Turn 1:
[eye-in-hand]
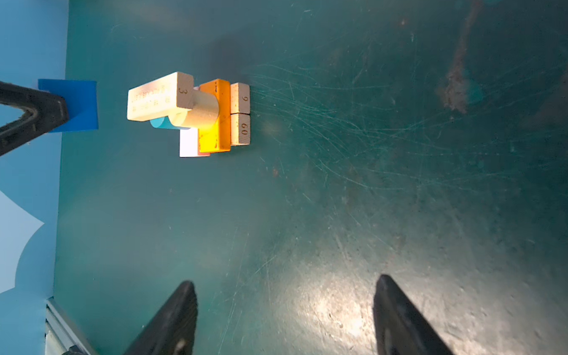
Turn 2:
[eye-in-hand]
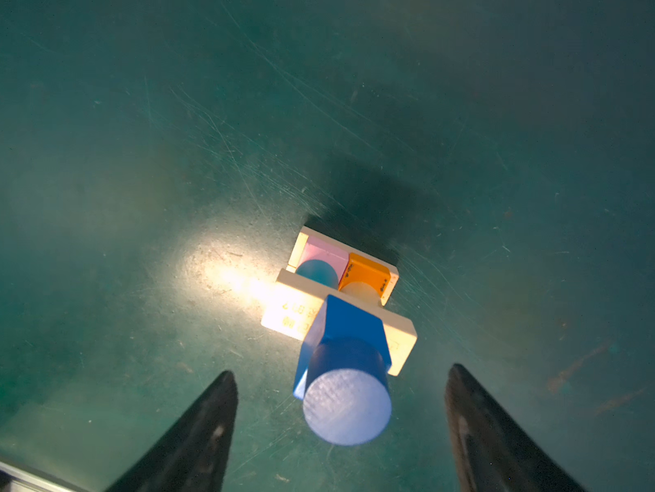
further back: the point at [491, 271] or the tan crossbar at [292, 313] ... The point at [491, 271].
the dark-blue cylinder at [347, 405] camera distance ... 8.1 centimetres.
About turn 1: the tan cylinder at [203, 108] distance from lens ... 21.9 centimetres.
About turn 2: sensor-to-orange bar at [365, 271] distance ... 17.6 centimetres.
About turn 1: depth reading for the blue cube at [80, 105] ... 17.1 centimetres.
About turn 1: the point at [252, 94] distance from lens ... 24.4 centimetres.
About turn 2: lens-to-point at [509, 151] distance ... 16.9 centimetres.
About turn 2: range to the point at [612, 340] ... 20.6 centimetres.
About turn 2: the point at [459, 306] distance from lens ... 20.8 centimetres.
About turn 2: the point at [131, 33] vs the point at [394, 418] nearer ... The point at [131, 33].
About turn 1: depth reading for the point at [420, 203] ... 16.5 centimetres.
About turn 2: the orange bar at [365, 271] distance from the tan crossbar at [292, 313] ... 6.2 centimetres.
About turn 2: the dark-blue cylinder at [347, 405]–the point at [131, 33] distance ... 22.7 centimetres.
